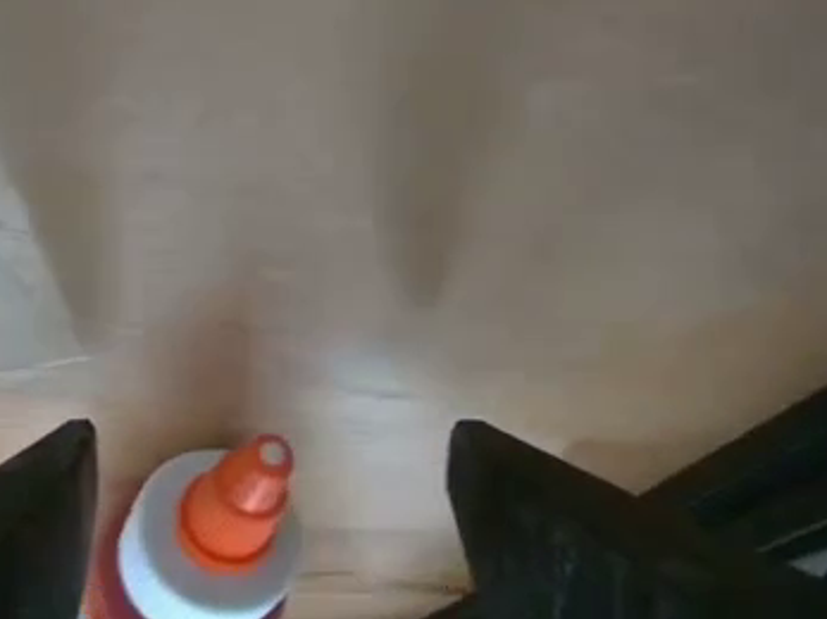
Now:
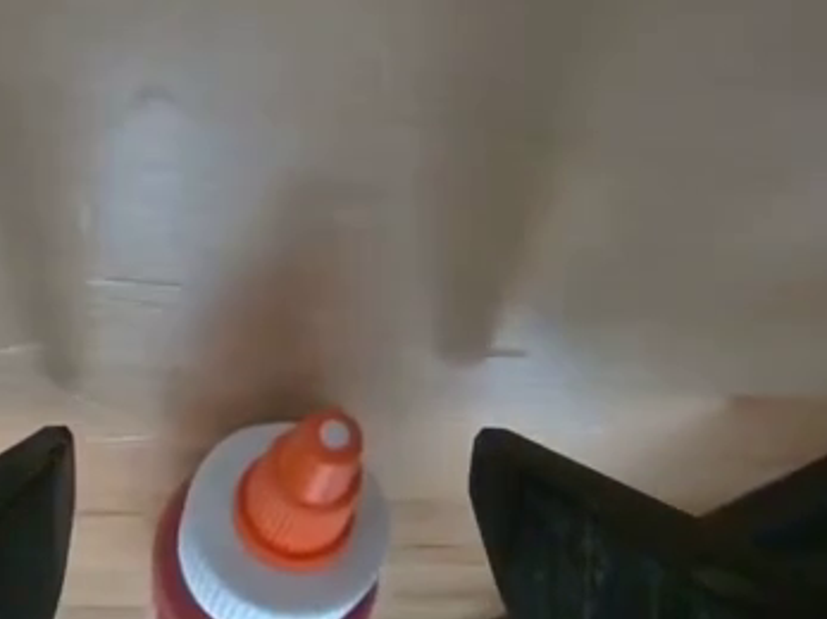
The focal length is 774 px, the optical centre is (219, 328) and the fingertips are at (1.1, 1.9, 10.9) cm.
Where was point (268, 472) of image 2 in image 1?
[210, 485]
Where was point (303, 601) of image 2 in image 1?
[230, 601]
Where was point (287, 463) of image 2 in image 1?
[229, 476]
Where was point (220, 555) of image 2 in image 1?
[162, 558]
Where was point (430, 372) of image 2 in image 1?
[338, 411]
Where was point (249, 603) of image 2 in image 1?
[183, 602]
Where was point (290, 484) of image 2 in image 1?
[230, 495]
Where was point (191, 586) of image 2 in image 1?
[130, 589]
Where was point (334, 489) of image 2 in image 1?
[268, 500]
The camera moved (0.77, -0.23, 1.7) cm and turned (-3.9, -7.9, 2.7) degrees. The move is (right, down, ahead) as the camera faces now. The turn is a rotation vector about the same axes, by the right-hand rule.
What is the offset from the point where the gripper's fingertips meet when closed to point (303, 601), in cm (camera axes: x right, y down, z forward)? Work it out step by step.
Match in image 1: (230, 601)
Lens distortion: small
With the camera's turn undone = (230, 601) rotated by (3.9, 7.9, -2.7) degrees = (348, 543)
Disparity in y = 543 - 601 = -58 px
Pixels from centre = 543 - 328 = 215 px
Depth = (focal length * move down - pixels from centre * move ahead) / disparity = (774 * (-0.23) - 215 * 1.7) / (-58) = (-178.02 - 365.5) / (-58) = -543.52 / (-58) = 9.4 cm
Right of the camera = (x - centre x) * depth / focal length = (303 - 219) * 9.4 / 774 = 1.0 cm
Down from the camera = (y - centre y) * depth / focal length = (601 - 328) * 9.4 / 774 = 3.3 cm
From the fingertips = (right, down, depth) - fingertips = (1.0, 3.3, 9.4) - (1.1, 1.9, 10.9) = (-0.1, 1.4, -1.5) cm
Would closing now pinch that exact spot? yes
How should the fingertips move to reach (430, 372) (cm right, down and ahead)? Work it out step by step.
Match in image 1: (338, 411)
Lens distortion: small
With the camera's turn undone = (338, 411) rotated by (3.9, 7.9, -2.7) degrees = (452, 351)
Disparity in x = 452 - 430 = 22 px
Pixels from centre = 452 - 219 = 233 px
Depth = (focal length * move right - pixels from centre * move ahead) / disparity = (774 * 0.77 - 233 * 1.7) / 22 = (595.98 - 396.1) / 22 = 199.88 / 22 = 9.1 cm
Right of the camera = (x - centre x) * depth / focal length = (430 - 219) * 9.1 / 774 = 2.5 cm
Down from the camera = (y - centre y) * depth / focal length = (372 - 328) * 9.1 / 774 = 0.5 cm
From the fingertips = (right, down, depth) - fingertips = (2.5, 0.5, 9.1) - (1.1, 1.9, 10.9) = (1.4, -1.4, -1.8) cm
Would closing now pinch that exact spot? no
